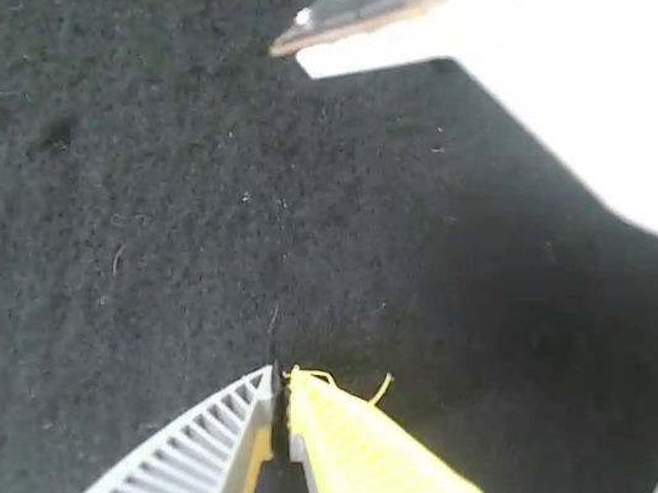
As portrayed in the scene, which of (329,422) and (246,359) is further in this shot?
(246,359)

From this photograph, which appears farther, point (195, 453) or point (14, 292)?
point (14, 292)

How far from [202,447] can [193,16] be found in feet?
0.344

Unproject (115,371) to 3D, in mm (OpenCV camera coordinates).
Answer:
(-51, 30, 134)

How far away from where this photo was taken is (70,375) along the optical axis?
134 millimetres

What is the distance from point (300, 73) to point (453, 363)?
7.9 cm

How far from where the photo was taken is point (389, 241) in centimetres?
13.6

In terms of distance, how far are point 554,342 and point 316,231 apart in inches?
2.40

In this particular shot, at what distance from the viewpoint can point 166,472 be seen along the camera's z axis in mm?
84

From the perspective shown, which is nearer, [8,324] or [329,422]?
[329,422]

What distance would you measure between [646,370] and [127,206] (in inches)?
5.06

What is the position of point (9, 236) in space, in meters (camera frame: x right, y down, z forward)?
(-0.078, -0.002, 0.137)

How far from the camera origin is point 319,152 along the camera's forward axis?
0.138m

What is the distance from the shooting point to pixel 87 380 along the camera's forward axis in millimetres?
134

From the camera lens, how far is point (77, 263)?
0.136 m

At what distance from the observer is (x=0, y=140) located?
13.9cm

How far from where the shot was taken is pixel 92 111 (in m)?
0.140

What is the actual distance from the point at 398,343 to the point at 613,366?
5.0 cm

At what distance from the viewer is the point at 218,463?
0.286 feet

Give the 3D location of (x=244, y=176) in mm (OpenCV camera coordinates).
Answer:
(-21, -17, 138)

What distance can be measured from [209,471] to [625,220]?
4.28 inches
